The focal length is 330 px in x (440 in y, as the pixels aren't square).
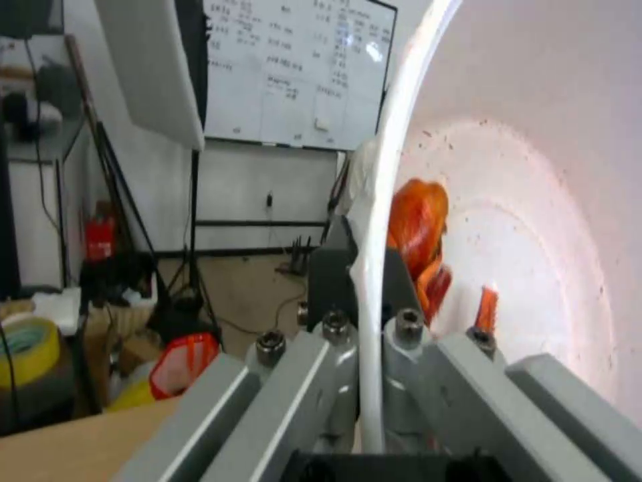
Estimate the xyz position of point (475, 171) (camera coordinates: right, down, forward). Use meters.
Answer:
(0.104, -0.034, 0.215)

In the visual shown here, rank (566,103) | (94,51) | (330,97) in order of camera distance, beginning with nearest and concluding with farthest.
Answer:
1. (566,103)
2. (94,51)
3. (330,97)

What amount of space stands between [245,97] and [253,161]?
0.442 metres

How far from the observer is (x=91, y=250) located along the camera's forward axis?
2.085 metres

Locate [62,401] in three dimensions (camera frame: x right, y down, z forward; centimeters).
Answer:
(-57.3, 26.9, 71.7)

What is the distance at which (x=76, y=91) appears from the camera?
194.1 cm

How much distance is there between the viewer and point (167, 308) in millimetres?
1974

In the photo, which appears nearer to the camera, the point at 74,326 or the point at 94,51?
the point at 74,326

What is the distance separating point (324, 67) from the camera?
2578mm

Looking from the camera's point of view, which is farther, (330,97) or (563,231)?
(330,97)

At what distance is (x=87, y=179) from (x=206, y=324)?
1.173 meters

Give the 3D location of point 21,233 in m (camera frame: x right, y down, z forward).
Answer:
(-1.180, -0.019, 1.275)

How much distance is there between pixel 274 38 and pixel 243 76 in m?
0.302

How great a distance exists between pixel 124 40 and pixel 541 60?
1595 millimetres

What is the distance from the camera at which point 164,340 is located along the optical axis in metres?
1.772

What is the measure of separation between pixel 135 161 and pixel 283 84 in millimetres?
1199

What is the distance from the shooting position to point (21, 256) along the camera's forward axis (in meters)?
1.293

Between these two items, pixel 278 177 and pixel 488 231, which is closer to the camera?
pixel 488 231

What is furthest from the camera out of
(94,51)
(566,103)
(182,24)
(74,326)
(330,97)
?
(330,97)

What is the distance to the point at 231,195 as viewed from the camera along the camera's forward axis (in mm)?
2738

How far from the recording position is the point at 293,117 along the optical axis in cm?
259.1

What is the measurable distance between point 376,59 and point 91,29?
2054 mm

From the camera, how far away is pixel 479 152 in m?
0.214
